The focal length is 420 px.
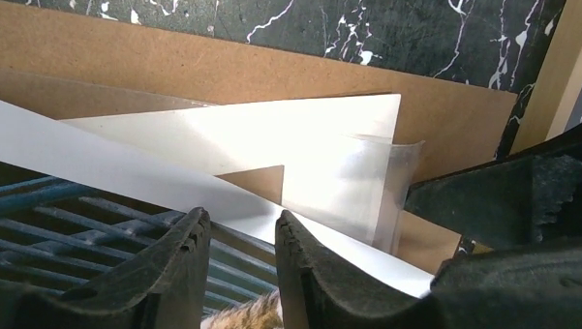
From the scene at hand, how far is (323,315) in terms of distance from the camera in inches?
2.57

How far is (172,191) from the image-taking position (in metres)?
0.136

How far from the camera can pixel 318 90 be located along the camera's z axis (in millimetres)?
156

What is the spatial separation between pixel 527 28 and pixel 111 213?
206 mm

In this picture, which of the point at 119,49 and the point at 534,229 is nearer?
the point at 119,49

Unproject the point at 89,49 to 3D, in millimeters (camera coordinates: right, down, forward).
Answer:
(-55, -31, 108)

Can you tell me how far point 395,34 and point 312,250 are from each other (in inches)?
4.06

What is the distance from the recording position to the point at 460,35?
188 mm

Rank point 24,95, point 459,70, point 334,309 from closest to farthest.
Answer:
point 334,309 < point 24,95 < point 459,70

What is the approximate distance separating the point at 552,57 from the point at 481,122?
5.2 centimetres

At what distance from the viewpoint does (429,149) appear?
0.203 metres

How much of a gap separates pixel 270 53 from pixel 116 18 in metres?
0.050

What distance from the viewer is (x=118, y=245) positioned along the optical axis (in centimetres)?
13.3

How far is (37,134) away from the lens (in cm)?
10.7

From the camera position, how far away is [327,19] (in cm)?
14.9

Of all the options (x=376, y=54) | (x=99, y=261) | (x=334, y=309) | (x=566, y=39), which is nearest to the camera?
(x=334, y=309)

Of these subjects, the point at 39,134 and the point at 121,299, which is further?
the point at 39,134

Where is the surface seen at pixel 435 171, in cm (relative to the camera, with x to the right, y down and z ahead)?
(7.0, 0.4, 21.3)

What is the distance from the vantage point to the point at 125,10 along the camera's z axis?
0.111 m

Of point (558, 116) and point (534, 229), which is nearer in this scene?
point (534, 229)

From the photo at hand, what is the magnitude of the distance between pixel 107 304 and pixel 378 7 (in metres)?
0.139

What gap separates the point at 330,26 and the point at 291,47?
1.7 cm

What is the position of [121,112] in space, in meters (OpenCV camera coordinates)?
(-0.050, -0.015, 0.119)
